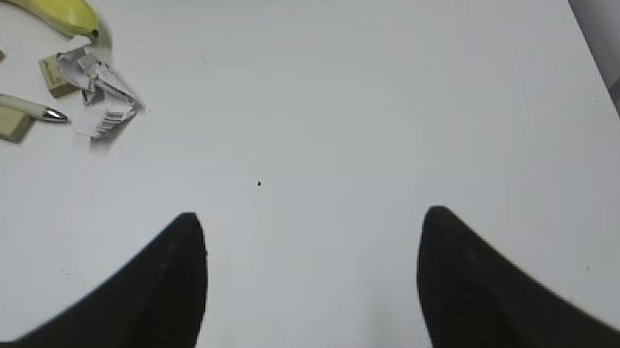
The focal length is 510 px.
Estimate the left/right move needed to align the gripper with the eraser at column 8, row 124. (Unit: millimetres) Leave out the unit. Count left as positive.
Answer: +217
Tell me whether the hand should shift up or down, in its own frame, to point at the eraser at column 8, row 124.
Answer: down
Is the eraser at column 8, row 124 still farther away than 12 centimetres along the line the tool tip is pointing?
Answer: yes
